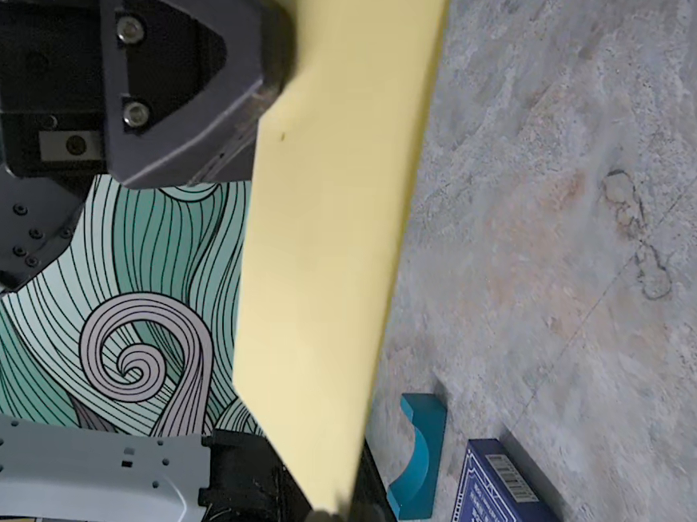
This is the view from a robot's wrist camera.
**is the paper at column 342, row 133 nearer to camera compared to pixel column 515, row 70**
Yes.

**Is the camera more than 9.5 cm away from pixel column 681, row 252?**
Yes.

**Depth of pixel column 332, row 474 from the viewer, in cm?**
9.7 cm.

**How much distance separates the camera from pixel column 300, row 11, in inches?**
4.1 in.

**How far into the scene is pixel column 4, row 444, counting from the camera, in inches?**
16.2 in.

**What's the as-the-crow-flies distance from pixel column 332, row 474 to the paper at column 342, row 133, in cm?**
5.6 cm.

